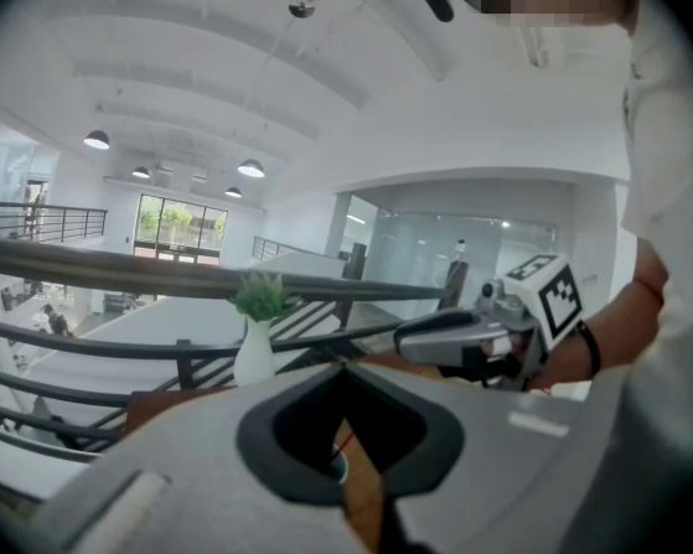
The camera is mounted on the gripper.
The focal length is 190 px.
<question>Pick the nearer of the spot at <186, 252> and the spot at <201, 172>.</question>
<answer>the spot at <201, 172></answer>
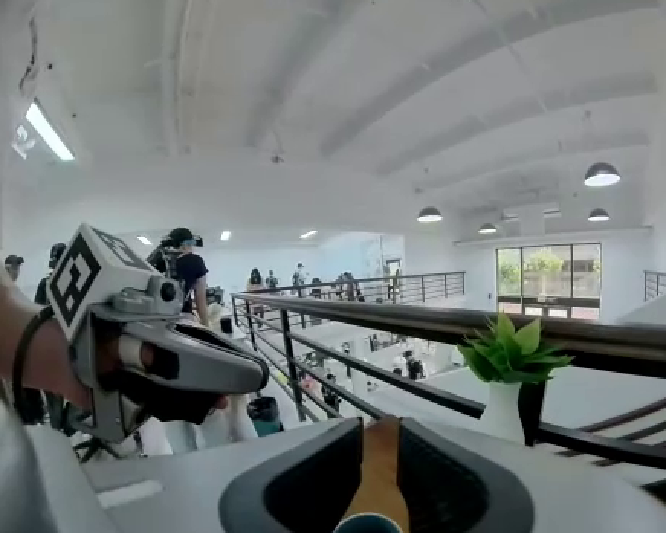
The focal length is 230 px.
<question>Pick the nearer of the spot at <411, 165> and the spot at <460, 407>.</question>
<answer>the spot at <460, 407></answer>
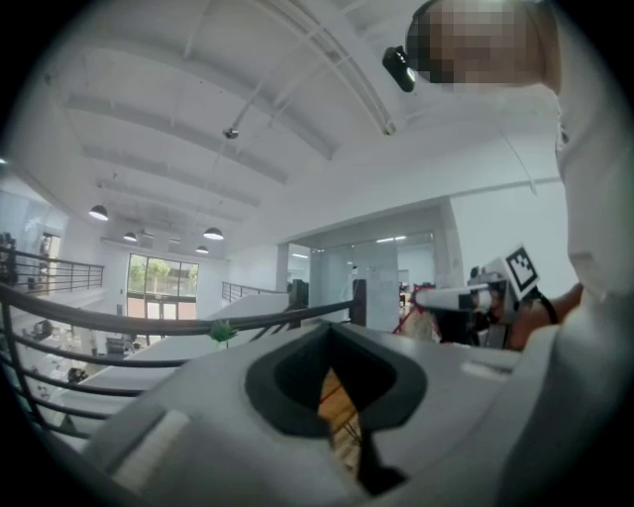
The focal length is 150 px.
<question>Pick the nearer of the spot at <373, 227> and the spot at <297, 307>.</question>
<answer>the spot at <297, 307></answer>
